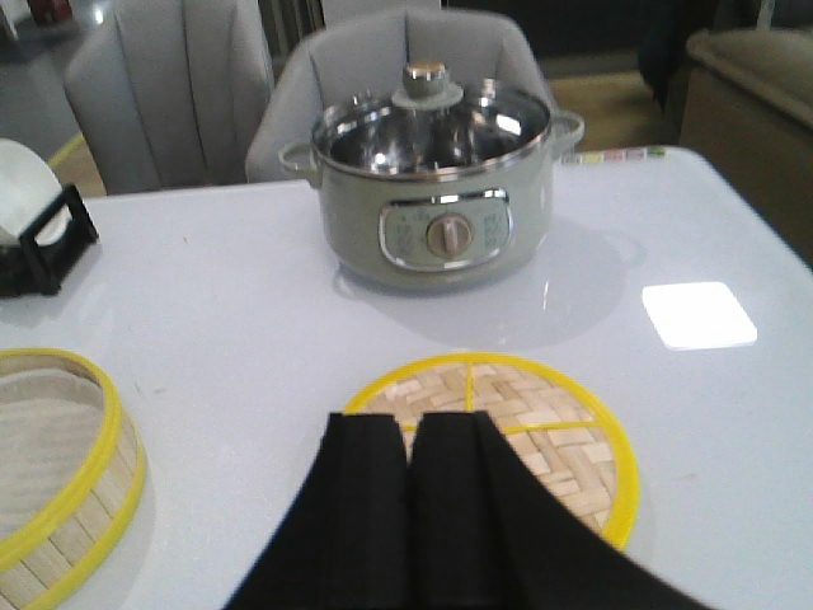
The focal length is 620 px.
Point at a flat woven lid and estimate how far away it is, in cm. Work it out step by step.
Location: (560, 437)
Edges: (394, 370), (637, 482)
Span in pixels = √((637 − 394)² + (482 − 370)²) = 268 px
Actual span ≈ 20.0 cm
Distance = focal length × actual span ÷ span in pixels = 620 × 20.0 ÷ 268 = 46.3 cm
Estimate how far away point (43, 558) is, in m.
0.385
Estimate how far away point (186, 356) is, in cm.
58.5
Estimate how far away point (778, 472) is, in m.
0.436
